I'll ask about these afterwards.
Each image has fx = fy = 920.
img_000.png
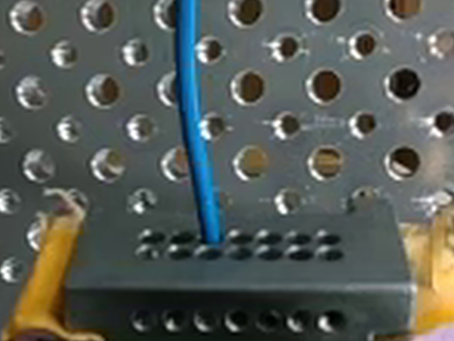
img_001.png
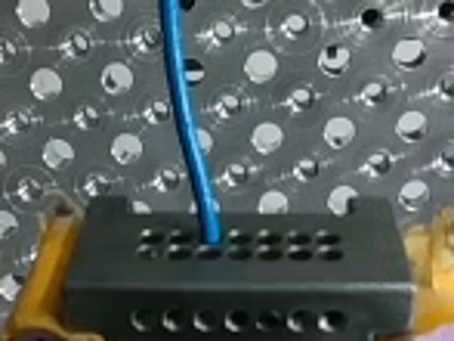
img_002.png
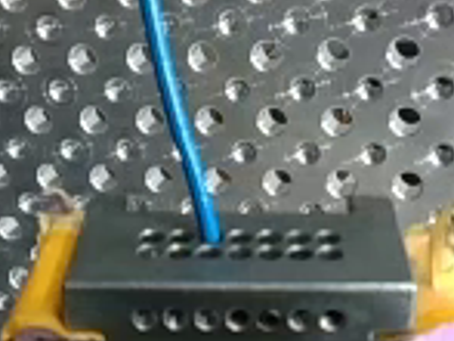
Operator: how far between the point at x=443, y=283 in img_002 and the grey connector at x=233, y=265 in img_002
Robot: Straight line: 0.03 meters.
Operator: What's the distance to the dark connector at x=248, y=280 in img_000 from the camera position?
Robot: The depth is 0.11 meters.
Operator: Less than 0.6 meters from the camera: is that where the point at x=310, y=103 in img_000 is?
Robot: yep
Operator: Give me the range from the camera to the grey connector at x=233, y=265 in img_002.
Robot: 0.12 meters.
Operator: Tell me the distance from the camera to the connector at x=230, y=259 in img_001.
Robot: The depth is 0.12 meters.
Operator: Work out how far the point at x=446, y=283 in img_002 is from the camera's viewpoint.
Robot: Approximately 0.13 meters.
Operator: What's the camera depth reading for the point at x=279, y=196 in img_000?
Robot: Close to 0.25 meters.
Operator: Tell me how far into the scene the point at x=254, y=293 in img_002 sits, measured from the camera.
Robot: 0.11 meters.
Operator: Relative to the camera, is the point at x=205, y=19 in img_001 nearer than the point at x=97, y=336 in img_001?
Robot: nope
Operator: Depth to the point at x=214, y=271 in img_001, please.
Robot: The depth is 0.12 meters.
